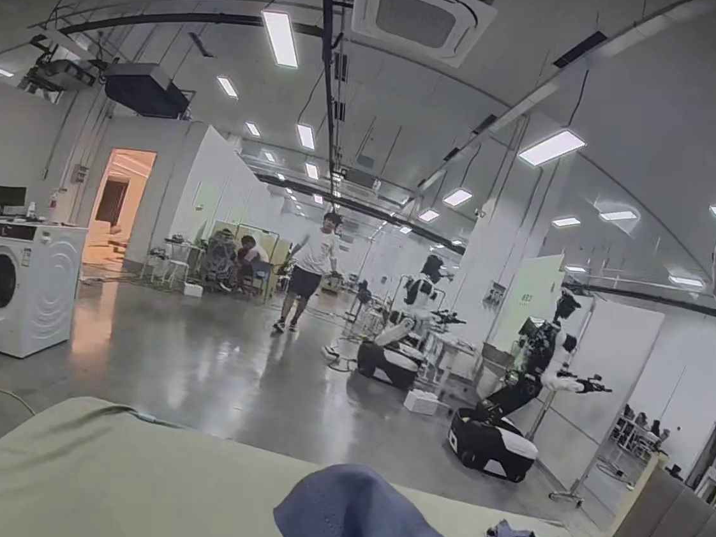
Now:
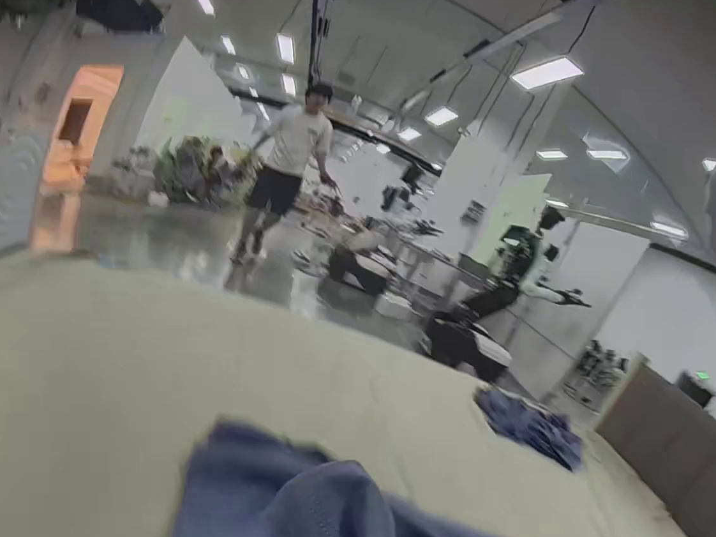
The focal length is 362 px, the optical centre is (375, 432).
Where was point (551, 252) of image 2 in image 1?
[568, 343]
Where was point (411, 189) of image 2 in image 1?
[432, 278]
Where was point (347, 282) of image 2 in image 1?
[376, 377]
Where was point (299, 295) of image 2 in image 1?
[331, 397]
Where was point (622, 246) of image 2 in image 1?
[639, 323]
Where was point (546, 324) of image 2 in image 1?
[571, 411]
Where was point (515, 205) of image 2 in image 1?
[534, 287]
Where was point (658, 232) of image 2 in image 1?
[675, 288]
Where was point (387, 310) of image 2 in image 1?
[415, 406]
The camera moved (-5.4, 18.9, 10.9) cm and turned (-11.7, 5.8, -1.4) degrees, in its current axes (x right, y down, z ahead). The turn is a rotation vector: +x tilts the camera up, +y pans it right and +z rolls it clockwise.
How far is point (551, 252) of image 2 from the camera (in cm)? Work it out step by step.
Same point in image 1: (568, 343)
Lens distortion: too large to triangulate
Depth by eye ~ 216.4 cm
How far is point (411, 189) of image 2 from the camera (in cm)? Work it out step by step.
Same point in image 1: (432, 278)
Lens distortion: too large to triangulate
Depth by eye ~ 334.0 cm
